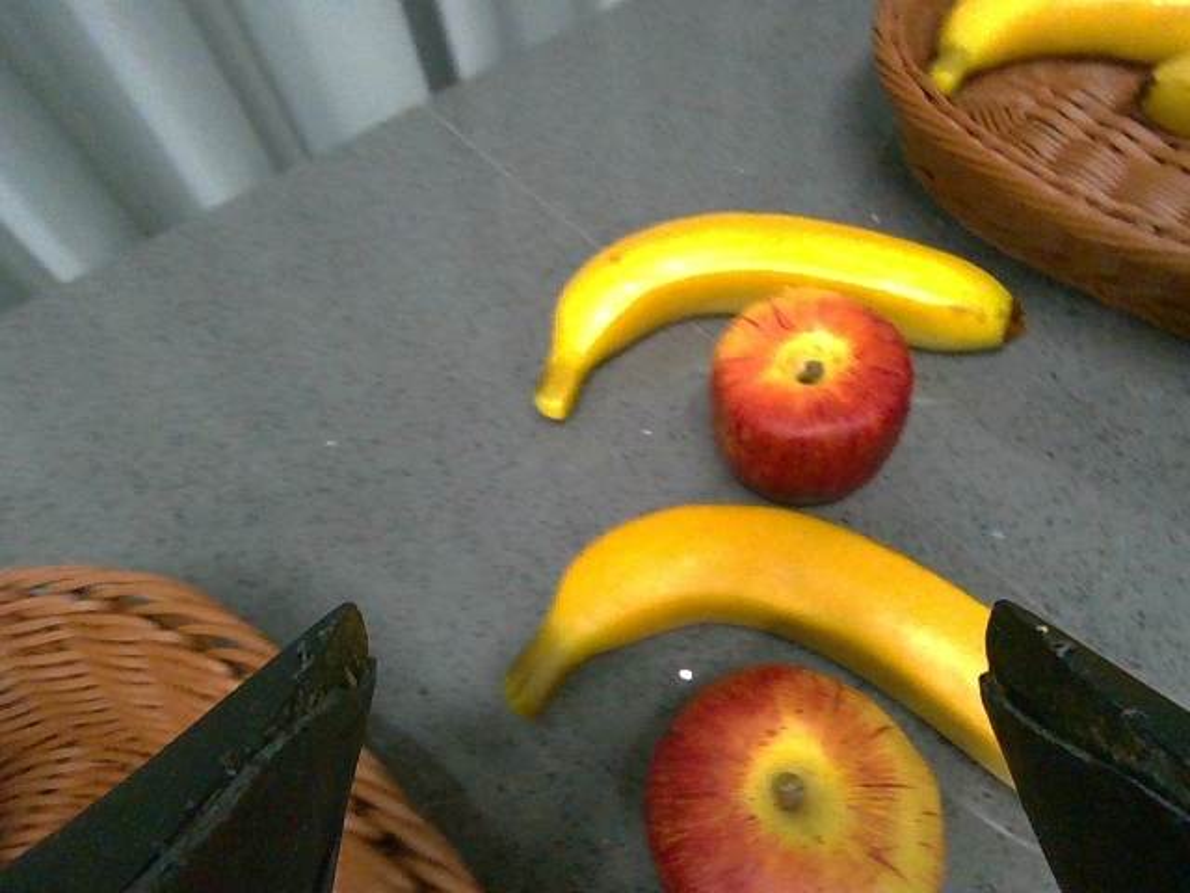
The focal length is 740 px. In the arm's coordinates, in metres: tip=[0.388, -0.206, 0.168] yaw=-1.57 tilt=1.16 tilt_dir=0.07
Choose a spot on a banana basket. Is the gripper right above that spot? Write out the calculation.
Banana basket: pixel (1018, 181)
Going straight down, the gripper lands at: (676, 771)
Offset right in the image ≈ 0.137 m
Offset up in the image ≈ 0.204 m
Image right, in the arm's axes = (cos(yaw), sin(yaw)) = (cos(-1.57), sin(-1.57)) = (0.001, -1.000)
Image up, in the arm's axes = (-sin(yaw), cos(yaw)) = (1.000, 0.001)
Move = offset right * image right + offset up * image up = 0.137 * (0.001, -1.000) + 0.204 * (1.000, 0.001) = (0.204, -0.137) m
Goal = tip + move = (0.388, -0.206) + (0.204, -0.137) = (0.592, -0.343) m
Length of the move = sqrt(0.204^2 + (-0.137)^2) = 0.246 m
Lined up (within 0.02 m)? 0.246 >= 0.02, so no
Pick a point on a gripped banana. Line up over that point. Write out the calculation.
Gripped banana: pixel (783, 572)
Going straight down, the gripper lands at: (676, 771)
Offset right in the image ≈ 0.035 m
Offset up in the image ≈ 0.062 m
Image right, in the arm's axes = (cos(yaw), sin(yaw)) = (cos(-1.57), sin(-1.57)) = (0.001, -1.000)
Image up, in the arm's axes = (-sin(yaw), cos(yaw)) = (1.000, 0.001)
Move = offset right * image right + offset up * image up = 0.035 * (0.001, -1.000) + 0.062 * (1.000, 0.001) = (0.062, -0.035) m
Goal = tip + move = (0.388, -0.206) + (0.062, -0.035) = (0.450, -0.241) m
Length of the move = sqrt(0.062^2 + (-0.035)^2) = 0.071 m
Lined up already (within 0.02 m)? 0.071 >= 0.02, so no
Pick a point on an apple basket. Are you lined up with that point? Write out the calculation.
Apple basket: pixel (145, 650)
Going straight down, the gripper lands at: (676, 771)
Offset right in the image ≈ -0.148 m
Offset up in the image ≈ 0.034 m
Image right, in the arm's axes = (cos(yaw), sin(yaw)) = (cos(-1.57), sin(-1.57)) = (0.001, -1.000)
Image up, in the arm's axes = (-sin(yaw), cos(yaw)) = (1.000, 0.001)
Move = offset right * image right + offset up * image up = -0.148 * (0.001, -1.000) + 0.034 * (1.000, 0.001) = (0.034, 0.148) m
Goal = tip + move = (0.388, -0.206) + (0.034, 0.148) = (0.422, -0.058) m
Length of the move = sqrt(0.034^2 + 0.148^2) = 0.152 m
Lined up (within 0.02 m)? 0.152 >= 0.02, so no
